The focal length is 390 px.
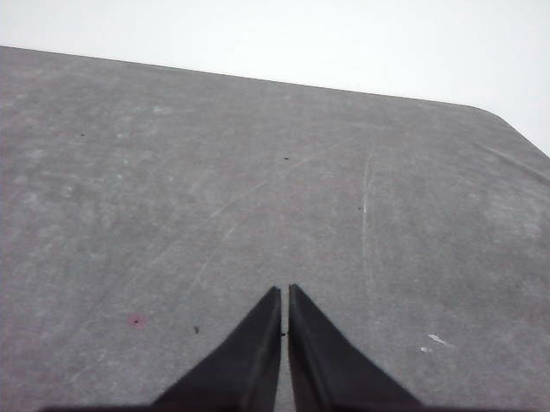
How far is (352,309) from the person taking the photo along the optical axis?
10.73 inches

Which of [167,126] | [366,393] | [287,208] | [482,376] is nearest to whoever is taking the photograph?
[366,393]

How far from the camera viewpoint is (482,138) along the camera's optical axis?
0.582m

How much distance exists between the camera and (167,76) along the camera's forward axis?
64.2 cm

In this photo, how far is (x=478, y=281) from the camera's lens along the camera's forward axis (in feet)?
1.025

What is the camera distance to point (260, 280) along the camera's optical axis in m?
0.285

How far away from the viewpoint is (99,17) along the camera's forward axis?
64.8cm

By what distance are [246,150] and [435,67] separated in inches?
16.61

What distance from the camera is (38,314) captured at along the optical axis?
0.789 ft

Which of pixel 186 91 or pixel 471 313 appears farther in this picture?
pixel 186 91

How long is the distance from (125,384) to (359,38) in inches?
24.56

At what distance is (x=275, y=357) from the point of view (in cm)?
9.8

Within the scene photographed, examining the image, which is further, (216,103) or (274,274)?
(216,103)

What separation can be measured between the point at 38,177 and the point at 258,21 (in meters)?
0.439

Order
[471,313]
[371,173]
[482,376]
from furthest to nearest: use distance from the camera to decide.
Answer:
[371,173] → [471,313] → [482,376]

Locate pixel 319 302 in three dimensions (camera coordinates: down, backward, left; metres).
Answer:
(0.068, -0.274, -0.031)

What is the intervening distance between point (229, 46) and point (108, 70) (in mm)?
197

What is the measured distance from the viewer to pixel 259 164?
1.418ft

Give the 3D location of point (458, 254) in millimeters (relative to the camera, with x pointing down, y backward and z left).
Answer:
(42, -338, -159)

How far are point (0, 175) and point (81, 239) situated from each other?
12.5 centimetres

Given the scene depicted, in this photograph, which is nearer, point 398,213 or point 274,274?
point 274,274

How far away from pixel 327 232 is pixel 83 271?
0.191 metres

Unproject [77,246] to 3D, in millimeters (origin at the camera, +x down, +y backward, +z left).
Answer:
(30, -293, 144)
